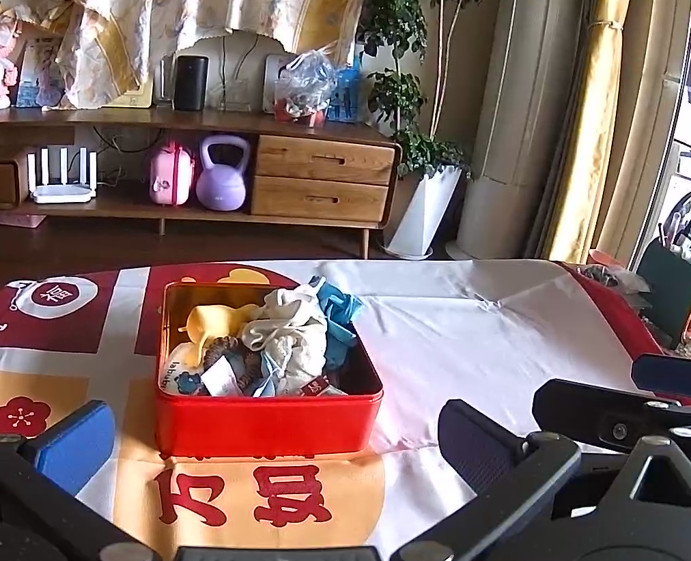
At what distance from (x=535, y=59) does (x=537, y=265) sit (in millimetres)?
1300

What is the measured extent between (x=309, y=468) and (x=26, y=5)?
1.929 metres

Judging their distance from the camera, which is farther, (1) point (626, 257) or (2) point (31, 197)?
(1) point (626, 257)

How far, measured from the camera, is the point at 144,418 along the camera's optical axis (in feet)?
1.309

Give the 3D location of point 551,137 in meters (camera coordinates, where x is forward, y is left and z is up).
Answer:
(1.827, -0.814, 0.548)

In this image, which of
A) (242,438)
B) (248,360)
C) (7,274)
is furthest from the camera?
(7,274)

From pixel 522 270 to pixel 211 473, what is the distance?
581mm

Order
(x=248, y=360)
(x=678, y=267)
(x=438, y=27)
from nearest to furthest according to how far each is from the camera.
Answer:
1. (x=248, y=360)
2. (x=678, y=267)
3. (x=438, y=27)

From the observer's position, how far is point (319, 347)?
1.468 ft

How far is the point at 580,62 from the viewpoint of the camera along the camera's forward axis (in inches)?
64.76

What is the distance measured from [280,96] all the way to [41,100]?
0.917 m

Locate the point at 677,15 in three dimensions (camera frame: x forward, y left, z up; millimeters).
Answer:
(1433, -1293, 977)

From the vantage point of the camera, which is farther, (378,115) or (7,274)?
(378,115)

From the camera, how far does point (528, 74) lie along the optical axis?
1743mm

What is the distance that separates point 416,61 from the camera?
1.843m

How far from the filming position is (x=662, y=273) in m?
0.712

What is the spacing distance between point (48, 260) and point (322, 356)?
4.816 feet

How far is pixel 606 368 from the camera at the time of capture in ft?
1.951

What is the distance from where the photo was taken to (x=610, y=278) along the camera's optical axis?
0.734m

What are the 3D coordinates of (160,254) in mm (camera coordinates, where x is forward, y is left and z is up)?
(1711, 645, 91)

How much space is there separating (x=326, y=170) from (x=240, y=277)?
1168 millimetres

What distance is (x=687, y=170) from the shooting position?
5.933 feet

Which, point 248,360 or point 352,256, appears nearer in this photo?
point 248,360
